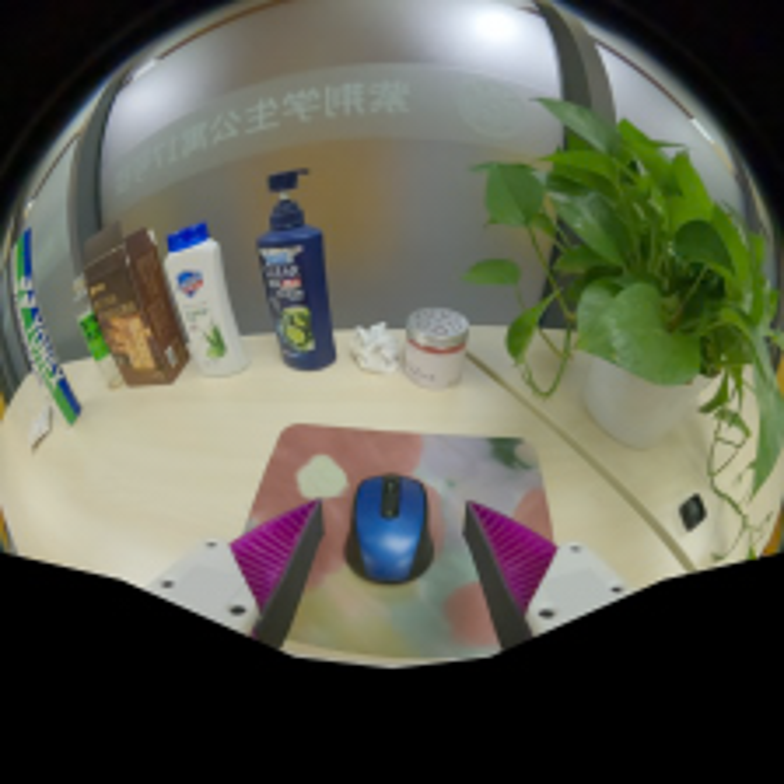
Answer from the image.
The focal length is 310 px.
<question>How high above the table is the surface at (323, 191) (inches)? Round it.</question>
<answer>8 inches.</answer>
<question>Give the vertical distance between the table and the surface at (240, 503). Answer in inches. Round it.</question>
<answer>0 inches.</answer>
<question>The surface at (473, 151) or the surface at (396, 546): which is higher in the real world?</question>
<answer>The surface at (473, 151).</answer>
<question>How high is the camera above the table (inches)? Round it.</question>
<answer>9 inches.</answer>
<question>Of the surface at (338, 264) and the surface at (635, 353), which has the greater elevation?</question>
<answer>The surface at (635, 353).</answer>
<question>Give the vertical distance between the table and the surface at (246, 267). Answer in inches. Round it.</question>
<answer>3 inches.</answer>
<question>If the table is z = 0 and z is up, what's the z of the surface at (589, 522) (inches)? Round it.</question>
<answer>0 inches.</answer>
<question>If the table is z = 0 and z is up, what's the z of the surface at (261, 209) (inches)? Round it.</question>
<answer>7 inches.</answer>
